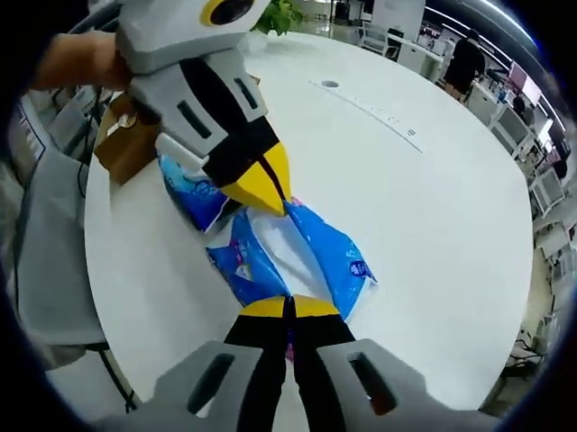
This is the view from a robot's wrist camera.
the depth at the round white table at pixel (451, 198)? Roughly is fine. About 21 cm
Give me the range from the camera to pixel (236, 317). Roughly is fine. About 15 cm
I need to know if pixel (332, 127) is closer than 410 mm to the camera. Yes
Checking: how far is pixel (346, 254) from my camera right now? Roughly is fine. About 14 cm
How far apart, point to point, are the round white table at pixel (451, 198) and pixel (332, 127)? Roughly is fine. About 22 cm
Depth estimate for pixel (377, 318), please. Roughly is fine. About 15 cm
